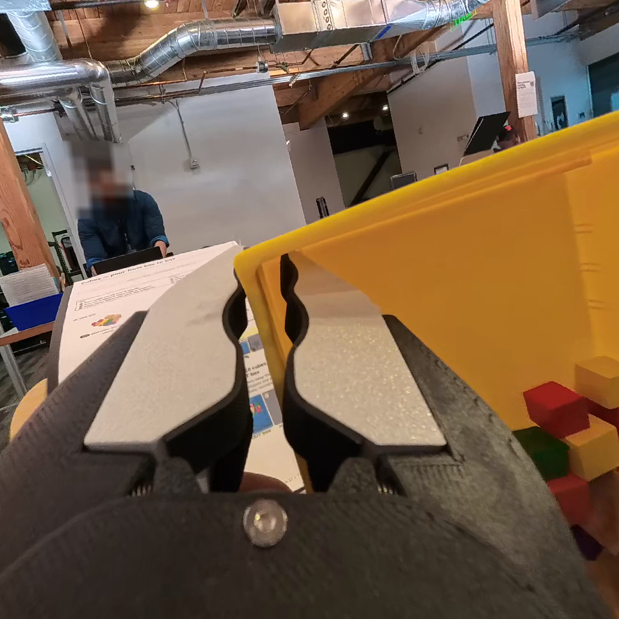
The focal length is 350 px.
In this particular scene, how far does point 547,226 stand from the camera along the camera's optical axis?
212 millimetres

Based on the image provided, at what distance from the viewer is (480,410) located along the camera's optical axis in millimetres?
75

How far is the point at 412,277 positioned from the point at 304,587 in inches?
6.90

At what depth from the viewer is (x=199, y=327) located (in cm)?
8.6

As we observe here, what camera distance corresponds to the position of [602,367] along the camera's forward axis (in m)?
0.222

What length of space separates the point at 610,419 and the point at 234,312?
0.230 metres

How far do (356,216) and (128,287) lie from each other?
49.4 cm

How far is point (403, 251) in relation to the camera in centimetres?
19.9

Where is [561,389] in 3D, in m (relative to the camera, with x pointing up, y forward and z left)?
(-0.043, 0.226, -0.142)

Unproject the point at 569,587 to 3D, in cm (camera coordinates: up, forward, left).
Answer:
(-3.6, 5.5, -3.4)

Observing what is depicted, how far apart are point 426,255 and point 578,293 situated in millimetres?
96

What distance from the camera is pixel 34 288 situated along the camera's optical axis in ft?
4.202

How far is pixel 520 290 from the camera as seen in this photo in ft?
0.715

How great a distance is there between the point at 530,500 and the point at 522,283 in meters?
0.183

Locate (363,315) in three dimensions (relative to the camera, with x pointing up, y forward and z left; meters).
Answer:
(-0.001, 0.096, -0.014)

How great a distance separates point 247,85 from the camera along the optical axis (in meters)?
4.227

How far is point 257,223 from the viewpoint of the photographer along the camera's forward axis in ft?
15.399

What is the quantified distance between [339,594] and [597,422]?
0.766 ft
